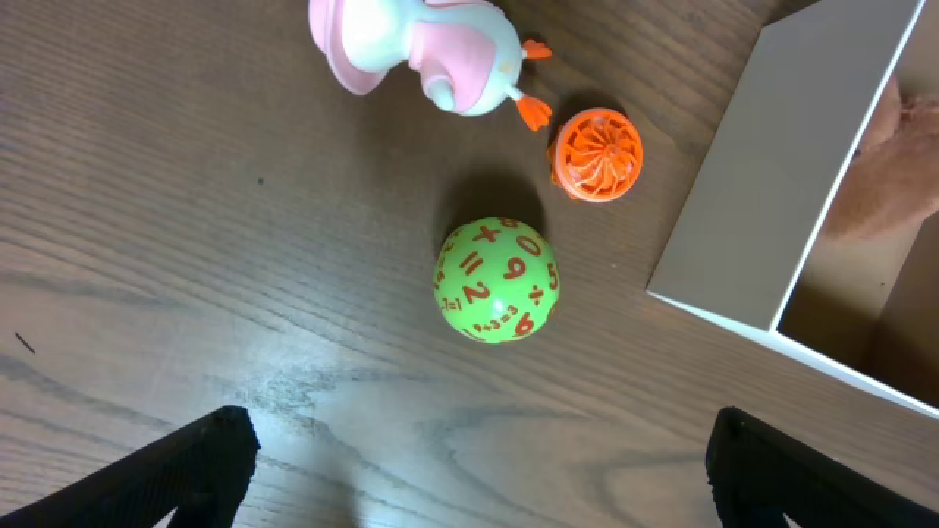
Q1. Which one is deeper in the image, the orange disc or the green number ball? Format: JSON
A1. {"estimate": "orange disc"}

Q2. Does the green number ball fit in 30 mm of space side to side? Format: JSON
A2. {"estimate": false}

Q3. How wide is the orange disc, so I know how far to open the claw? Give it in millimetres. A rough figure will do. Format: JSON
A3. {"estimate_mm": 52}

